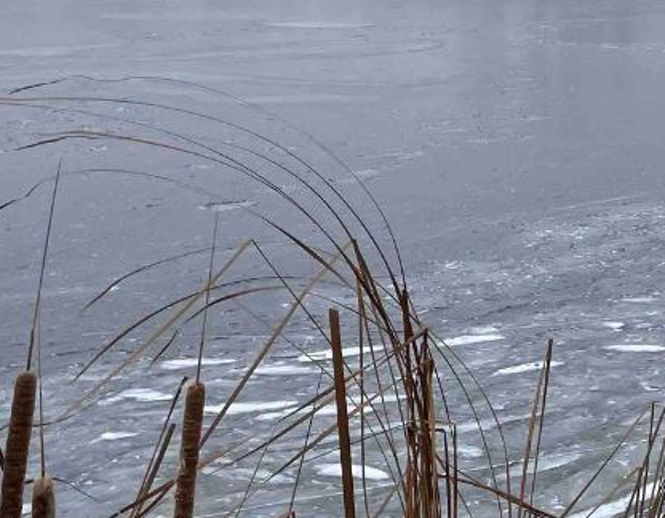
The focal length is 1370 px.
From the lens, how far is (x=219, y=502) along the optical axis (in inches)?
88.2

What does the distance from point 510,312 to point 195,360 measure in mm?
775

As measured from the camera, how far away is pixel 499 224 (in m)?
4.22

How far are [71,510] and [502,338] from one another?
1.16 meters

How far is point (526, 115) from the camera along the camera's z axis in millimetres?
6635

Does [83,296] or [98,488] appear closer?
[98,488]

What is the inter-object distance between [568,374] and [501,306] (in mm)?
562

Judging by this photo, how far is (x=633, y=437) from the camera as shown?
2.45 metres

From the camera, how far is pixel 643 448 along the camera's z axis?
7.97 feet

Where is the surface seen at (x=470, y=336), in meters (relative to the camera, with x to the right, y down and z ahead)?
(0.31, 0.17, 3.06)

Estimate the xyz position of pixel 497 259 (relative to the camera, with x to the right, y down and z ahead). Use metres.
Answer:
(0.46, 0.00, 3.78)

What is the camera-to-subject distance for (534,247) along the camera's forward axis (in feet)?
12.8

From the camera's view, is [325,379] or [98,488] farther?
[325,379]

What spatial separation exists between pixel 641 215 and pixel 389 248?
3.06 ft

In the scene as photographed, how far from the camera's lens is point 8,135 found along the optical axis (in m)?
6.24

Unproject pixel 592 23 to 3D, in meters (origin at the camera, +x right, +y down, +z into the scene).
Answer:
(2.41, -2.19, 12.62)

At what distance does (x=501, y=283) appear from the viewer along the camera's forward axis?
3.53 meters

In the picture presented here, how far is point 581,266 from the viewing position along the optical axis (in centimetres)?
370

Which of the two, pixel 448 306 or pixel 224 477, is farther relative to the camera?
pixel 448 306

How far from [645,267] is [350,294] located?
36.1 inches

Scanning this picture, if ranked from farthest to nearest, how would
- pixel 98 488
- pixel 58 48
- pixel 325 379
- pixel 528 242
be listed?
pixel 58 48
pixel 528 242
pixel 325 379
pixel 98 488

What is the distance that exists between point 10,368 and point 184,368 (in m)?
0.37

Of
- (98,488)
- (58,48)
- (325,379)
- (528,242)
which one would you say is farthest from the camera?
(58,48)
